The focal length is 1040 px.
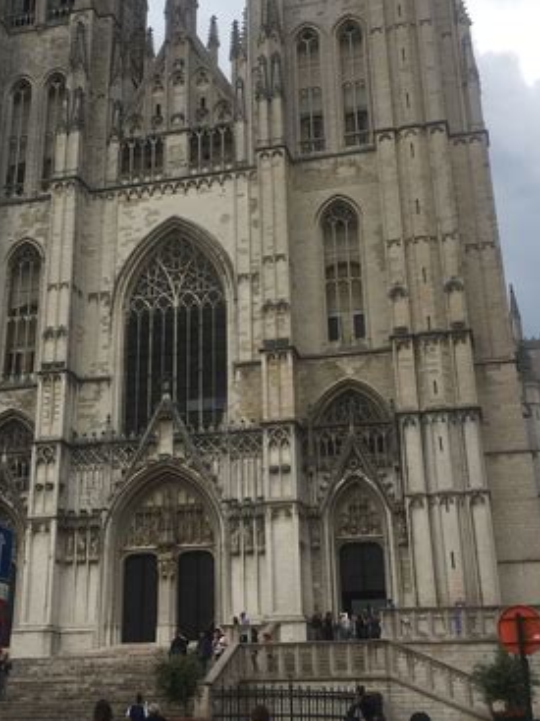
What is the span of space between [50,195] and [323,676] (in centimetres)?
2279

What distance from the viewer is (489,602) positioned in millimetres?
29235

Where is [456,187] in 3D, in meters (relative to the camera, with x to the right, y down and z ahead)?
(6.48, -6.02, 36.28)

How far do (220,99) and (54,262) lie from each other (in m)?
9.14

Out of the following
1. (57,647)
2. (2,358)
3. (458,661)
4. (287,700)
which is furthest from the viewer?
(2,358)

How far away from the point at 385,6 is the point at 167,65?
8.75 meters

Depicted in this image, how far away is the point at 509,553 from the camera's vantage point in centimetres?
3132

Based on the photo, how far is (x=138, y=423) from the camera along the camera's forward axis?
35204mm

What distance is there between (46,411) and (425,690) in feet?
53.4

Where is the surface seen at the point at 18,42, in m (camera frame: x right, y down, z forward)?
(-10.62, -13.44, 42.62)

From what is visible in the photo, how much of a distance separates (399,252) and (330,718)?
16.5 m

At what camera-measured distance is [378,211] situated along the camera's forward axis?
35.8 meters

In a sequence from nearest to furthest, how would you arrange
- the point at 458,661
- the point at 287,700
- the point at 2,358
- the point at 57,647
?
the point at 287,700 → the point at 458,661 → the point at 57,647 → the point at 2,358

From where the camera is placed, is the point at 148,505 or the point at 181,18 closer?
the point at 148,505

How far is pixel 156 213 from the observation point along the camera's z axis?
124ft

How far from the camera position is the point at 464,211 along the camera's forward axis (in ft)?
118

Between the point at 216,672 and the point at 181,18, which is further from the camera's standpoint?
the point at 181,18

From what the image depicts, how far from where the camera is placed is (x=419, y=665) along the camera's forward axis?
77.6 feet

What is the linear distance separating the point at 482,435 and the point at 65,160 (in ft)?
59.0

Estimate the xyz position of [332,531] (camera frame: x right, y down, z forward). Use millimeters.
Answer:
(1877, 5132, 32288)

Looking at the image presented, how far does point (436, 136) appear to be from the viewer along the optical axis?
35.1 m

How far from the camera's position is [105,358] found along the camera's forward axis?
36062 mm
